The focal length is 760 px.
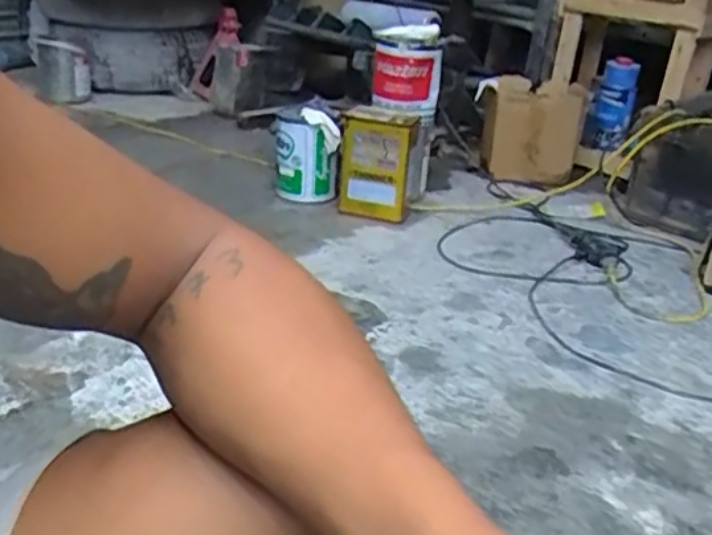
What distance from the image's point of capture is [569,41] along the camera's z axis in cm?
203.8

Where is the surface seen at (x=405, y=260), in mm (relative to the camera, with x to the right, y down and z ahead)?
(108, -16, 1649)

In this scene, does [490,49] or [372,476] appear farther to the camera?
[490,49]

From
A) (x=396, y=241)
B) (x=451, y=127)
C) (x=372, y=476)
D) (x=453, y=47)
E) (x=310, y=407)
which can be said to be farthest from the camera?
(x=451, y=127)

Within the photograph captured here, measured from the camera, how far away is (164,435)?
1.147ft

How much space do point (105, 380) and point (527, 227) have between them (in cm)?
103.7

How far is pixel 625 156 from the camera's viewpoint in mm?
1933

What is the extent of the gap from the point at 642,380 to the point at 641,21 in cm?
111.9

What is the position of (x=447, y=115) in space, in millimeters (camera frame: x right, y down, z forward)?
(265, -436, 2174)

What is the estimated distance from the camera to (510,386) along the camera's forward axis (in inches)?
48.09

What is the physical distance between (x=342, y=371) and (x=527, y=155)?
180.0 centimetres

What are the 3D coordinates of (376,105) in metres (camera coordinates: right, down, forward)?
(0.047, -0.370, 1.727)

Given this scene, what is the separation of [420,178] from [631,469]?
0.925 metres

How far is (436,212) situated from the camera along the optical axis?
6.188ft

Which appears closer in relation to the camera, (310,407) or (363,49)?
(310,407)

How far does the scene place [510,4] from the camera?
82.98 inches

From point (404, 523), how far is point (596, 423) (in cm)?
98.7

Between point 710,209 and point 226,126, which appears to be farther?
point 226,126

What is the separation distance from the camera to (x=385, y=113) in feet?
5.476

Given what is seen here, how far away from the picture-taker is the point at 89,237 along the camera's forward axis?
0.991ft

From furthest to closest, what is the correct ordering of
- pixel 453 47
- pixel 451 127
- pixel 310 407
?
pixel 451 127 → pixel 453 47 → pixel 310 407

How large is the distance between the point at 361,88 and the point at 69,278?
214.2 cm

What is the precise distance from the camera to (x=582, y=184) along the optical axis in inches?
74.64
